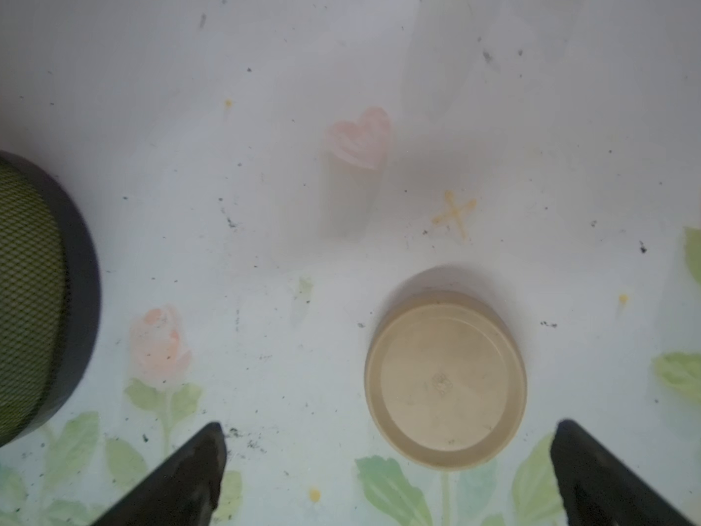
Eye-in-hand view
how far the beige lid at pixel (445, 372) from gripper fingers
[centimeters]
About 8.8cm.
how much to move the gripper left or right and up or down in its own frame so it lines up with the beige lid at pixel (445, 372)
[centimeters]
Right 2.9cm, down 4.7cm.
